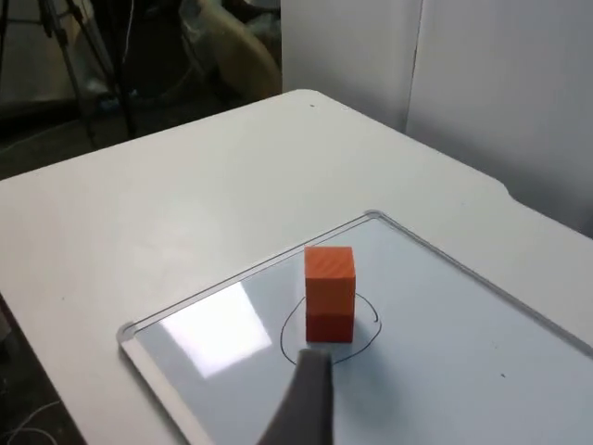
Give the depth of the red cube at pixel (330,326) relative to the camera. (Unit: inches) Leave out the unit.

23

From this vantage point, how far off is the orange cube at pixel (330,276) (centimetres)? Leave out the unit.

54

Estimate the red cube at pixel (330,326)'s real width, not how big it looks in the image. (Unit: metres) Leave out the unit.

0.05

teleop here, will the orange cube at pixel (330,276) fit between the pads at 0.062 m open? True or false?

True.

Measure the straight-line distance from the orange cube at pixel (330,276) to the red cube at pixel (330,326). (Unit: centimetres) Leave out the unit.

7

